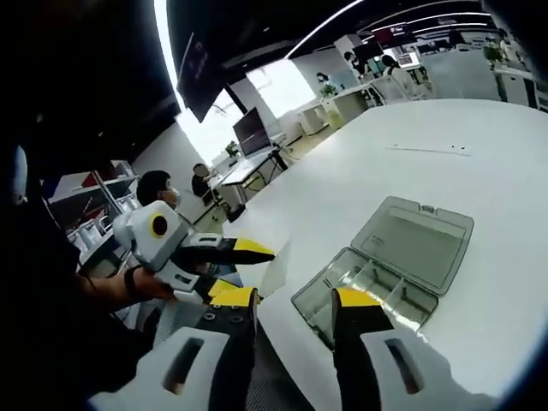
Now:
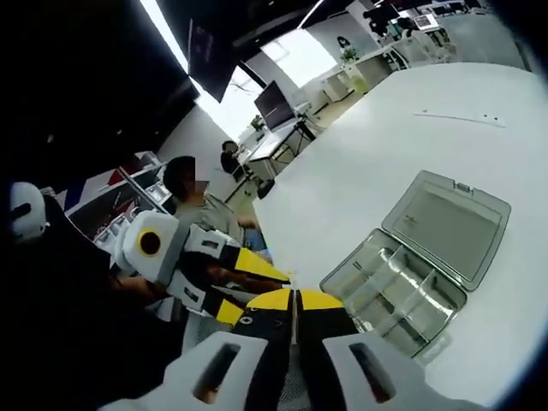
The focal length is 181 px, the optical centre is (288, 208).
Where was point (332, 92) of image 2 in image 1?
[307, 125]
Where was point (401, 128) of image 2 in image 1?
[371, 160]
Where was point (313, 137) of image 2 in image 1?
[286, 167]
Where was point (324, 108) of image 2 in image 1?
[298, 140]
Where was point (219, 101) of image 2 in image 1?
[200, 121]
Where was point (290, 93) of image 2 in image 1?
[267, 123]
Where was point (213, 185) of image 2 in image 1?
[183, 205]
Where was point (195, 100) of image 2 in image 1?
[175, 117]
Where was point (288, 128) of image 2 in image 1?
[262, 155]
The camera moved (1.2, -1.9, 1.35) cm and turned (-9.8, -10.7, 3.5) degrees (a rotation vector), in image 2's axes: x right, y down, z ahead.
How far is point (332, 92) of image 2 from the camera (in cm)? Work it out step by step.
In image 1: (307, 125)
Lens distortion: too large to triangulate
Depth by eye ≈ 376.3 cm
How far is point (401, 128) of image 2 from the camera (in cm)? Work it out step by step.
In image 1: (371, 160)
Lens distortion: too large to triangulate
Depth by eye ≈ 39.6 cm
